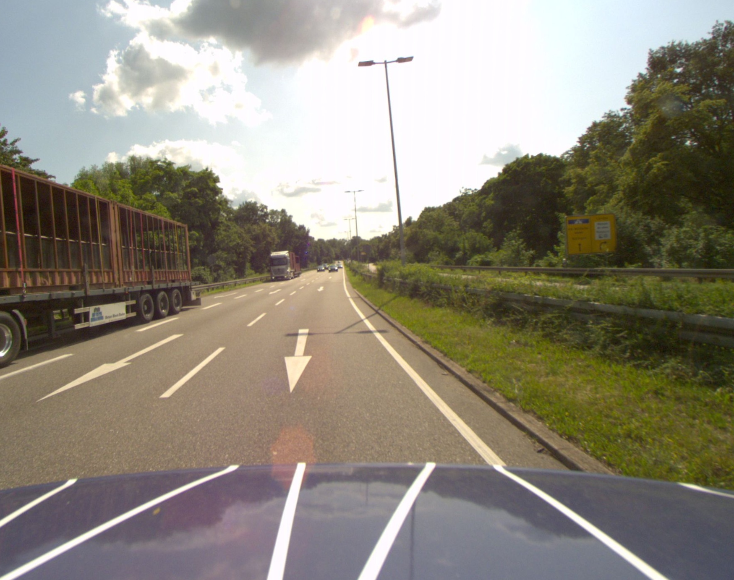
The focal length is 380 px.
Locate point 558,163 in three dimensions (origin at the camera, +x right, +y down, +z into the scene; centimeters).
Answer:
(2681, -1847, 6033)

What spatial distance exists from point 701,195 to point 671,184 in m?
7.94

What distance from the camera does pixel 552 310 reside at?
22.3 feet

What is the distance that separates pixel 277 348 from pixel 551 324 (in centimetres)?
499

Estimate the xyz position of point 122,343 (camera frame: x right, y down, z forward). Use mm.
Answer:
(-6221, 1384, 8802)

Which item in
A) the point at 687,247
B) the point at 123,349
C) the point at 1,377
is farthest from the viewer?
the point at 687,247

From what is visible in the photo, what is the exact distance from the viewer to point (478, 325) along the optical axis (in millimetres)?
8457

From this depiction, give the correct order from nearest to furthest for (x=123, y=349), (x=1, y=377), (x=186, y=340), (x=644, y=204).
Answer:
(x=1, y=377), (x=123, y=349), (x=186, y=340), (x=644, y=204)

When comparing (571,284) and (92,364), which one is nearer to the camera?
(92,364)

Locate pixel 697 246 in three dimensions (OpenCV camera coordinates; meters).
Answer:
(14.63, -2.03, 20.25)

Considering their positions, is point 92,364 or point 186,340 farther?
point 186,340

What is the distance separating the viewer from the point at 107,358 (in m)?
7.24

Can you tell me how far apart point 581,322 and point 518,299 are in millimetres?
1538

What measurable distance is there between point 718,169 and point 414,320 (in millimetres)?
29066

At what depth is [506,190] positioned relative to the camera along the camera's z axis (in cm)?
6338

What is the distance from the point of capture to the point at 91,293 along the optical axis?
8.87 metres

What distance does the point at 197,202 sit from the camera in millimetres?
36008

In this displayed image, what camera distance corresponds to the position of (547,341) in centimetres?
658

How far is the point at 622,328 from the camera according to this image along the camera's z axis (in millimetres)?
5377

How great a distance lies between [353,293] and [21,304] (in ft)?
53.2

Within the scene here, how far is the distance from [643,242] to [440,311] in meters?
18.2

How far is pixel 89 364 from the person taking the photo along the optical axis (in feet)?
22.0

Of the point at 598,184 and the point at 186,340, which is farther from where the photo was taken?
the point at 598,184
